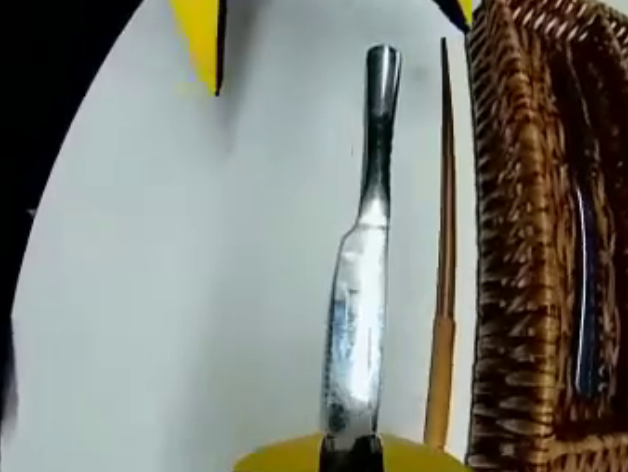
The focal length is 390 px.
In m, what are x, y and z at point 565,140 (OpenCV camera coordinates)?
(0.145, -0.059, 0.190)

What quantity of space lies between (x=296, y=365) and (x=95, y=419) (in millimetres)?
98

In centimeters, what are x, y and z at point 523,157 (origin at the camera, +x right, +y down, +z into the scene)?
(8.2, -3.3, 13.9)

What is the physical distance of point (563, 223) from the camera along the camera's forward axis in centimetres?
17.3

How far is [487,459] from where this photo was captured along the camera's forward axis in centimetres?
12.4

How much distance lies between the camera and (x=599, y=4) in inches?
6.93

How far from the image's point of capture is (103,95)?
0.199m

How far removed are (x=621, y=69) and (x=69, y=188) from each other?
317 millimetres

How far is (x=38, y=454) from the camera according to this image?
135 millimetres

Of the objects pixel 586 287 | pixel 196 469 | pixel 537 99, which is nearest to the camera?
pixel 196 469

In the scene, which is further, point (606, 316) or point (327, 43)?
point (327, 43)

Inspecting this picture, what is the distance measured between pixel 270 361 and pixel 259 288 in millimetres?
31

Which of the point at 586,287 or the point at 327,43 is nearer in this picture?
the point at 586,287

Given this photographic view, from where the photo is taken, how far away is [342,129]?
191 millimetres

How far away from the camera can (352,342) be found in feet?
0.478

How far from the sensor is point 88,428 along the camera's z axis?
0.466ft

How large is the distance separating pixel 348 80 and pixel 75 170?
0.156 meters

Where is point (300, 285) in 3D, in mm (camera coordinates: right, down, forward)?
(-6, 21, 165)

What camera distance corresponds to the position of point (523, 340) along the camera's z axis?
0.121 m

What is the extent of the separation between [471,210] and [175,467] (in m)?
0.179

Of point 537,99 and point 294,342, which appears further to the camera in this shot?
point 537,99

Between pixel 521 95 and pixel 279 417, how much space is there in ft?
0.549

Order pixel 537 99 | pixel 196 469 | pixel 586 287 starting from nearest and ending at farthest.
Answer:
pixel 196 469, pixel 586 287, pixel 537 99
